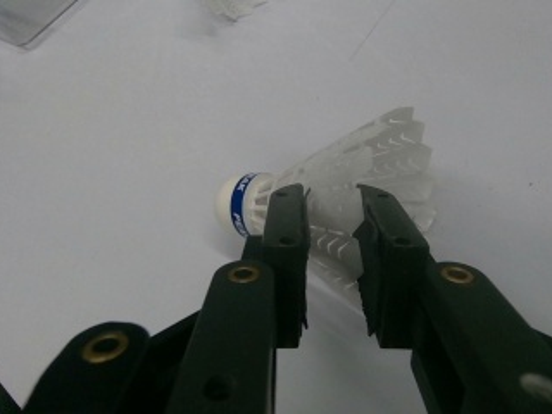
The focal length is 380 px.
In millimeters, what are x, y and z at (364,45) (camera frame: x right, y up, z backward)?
(47, 85, -194)

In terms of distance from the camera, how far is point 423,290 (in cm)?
7.2

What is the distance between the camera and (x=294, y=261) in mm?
77

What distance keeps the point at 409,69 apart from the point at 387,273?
0.137 metres

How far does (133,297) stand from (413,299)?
124 millimetres

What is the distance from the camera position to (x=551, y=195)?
0.427 feet

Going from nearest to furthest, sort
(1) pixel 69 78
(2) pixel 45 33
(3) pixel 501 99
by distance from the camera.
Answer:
(3) pixel 501 99 < (1) pixel 69 78 < (2) pixel 45 33

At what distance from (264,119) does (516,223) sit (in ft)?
0.395

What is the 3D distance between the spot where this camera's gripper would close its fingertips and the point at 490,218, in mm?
67

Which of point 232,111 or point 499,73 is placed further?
point 232,111

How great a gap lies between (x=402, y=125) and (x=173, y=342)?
8.4 centimetres

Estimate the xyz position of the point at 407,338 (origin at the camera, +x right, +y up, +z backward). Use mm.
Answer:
(29, -28, -79)

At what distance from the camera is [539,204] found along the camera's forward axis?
0.130m

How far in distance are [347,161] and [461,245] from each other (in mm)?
56

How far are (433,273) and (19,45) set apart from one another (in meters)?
0.345

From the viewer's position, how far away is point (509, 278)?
12.1 centimetres

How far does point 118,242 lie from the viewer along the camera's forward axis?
0.582 ft

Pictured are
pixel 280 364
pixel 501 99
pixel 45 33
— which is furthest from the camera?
pixel 45 33

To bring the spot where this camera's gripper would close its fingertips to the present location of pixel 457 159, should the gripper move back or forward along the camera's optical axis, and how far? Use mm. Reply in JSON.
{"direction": "forward", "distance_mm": 36}

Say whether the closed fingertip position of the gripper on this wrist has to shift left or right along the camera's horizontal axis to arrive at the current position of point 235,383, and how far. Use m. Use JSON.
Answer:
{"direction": "left", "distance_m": 0.021}

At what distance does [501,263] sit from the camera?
125 millimetres

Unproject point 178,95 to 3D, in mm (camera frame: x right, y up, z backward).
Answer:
(-55, 63, -216)

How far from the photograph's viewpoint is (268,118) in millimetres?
189

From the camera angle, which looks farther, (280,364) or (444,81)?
(444,81)

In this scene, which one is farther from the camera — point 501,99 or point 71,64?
point 71,64

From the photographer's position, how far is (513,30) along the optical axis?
0.564 ft

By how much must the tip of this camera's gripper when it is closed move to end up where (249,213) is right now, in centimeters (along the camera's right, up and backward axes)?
(-2.5, 0.7, -1.4)
